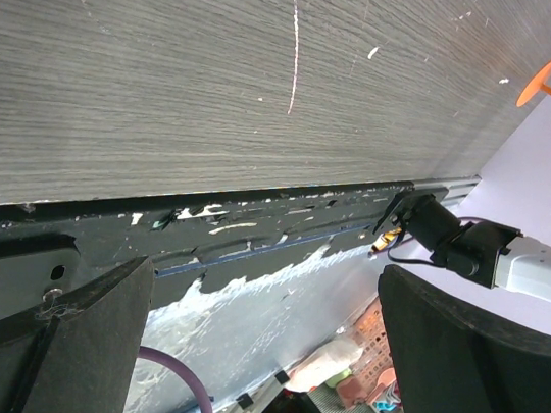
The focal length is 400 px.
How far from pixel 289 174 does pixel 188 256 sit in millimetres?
97

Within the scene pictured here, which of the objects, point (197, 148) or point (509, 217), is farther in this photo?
point (509, 217)

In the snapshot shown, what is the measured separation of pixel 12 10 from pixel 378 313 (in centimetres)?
96.6

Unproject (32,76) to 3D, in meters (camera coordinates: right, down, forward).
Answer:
(-0.086, -0.046, 0.140)

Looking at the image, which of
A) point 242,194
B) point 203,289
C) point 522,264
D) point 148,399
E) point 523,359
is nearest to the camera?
point 523,359

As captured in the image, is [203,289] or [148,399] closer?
[203,289]

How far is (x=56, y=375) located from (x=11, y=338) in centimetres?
1.4

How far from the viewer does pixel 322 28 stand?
21.9 cm

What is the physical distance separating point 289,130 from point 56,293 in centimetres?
16.9

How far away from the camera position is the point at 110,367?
0.106 metres

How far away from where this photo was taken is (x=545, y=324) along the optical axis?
0.756 meters

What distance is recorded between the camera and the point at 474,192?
82.8 cm

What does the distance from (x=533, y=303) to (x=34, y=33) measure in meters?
0.894

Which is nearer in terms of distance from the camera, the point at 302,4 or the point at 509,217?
the point at 302,4

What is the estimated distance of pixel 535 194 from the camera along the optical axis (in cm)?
75.8

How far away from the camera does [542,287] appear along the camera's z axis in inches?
18.17

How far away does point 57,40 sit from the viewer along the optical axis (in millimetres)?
138

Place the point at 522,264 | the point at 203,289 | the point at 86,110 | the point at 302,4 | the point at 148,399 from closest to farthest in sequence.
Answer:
the point at 86,110 → the point at 302,4 → the point at 203,289 → the point at 148,399 → the point at 522,264

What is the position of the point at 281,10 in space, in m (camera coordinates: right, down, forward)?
(0.003, -0.094, 0.193)

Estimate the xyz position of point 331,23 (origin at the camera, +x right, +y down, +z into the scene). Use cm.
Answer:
(3.0, -10.0, 22.1)

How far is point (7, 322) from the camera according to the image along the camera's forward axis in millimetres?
81

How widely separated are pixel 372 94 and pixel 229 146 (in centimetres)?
13.1

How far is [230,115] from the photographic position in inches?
8.61
